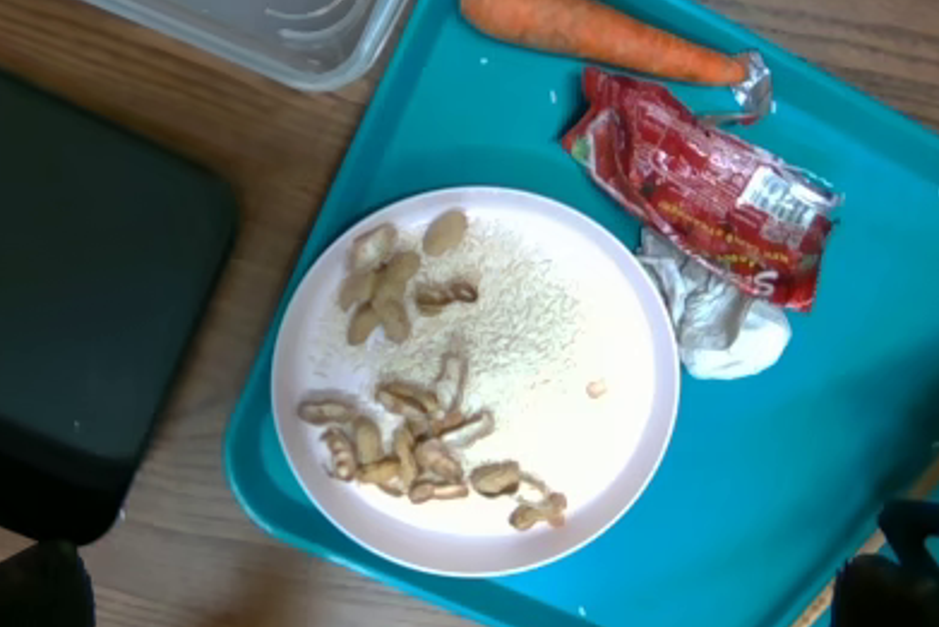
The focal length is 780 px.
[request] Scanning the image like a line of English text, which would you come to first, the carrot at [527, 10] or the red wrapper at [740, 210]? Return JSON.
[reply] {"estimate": "the carrot"}
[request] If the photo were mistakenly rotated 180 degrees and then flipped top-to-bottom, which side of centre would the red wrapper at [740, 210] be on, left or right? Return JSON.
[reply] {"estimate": "left"}
